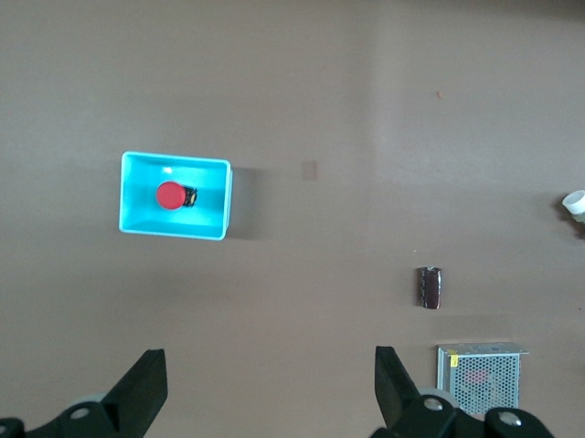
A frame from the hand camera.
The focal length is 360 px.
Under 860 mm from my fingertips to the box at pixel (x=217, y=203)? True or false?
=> true
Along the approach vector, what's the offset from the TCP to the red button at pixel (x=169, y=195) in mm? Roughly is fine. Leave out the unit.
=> 310
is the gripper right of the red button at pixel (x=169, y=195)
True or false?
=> true
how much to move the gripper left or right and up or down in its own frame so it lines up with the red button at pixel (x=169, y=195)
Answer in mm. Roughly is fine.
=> left 156 and up 71
